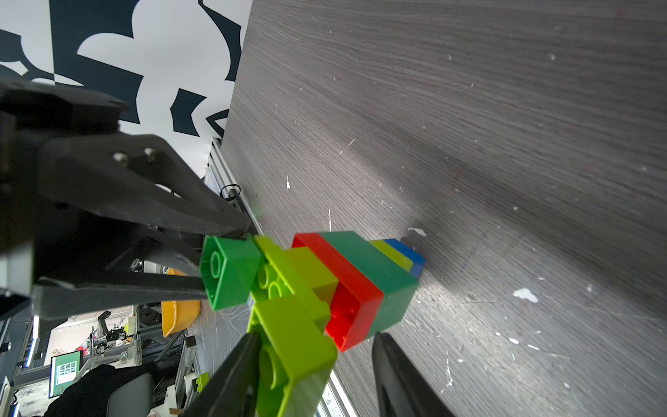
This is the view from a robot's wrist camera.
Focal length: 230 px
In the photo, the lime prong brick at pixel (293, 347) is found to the left of the gripper.
